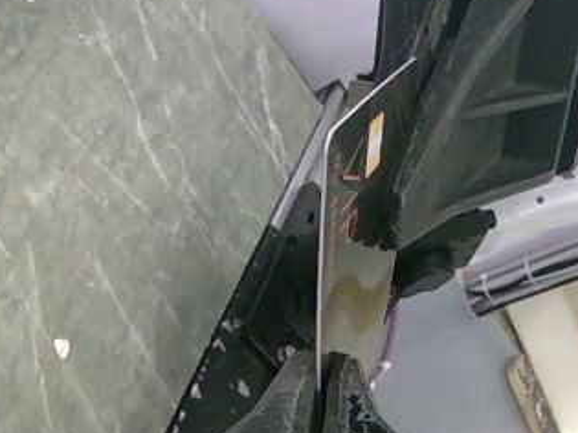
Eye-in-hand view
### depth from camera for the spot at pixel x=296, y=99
approximately 68.5 cm

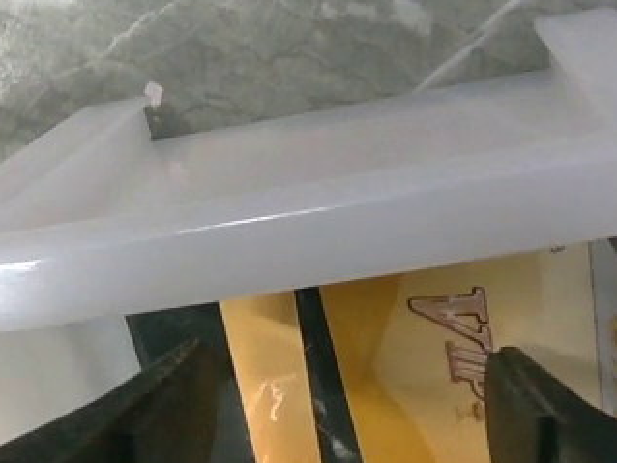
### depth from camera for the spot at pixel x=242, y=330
approximately 16.6 cm

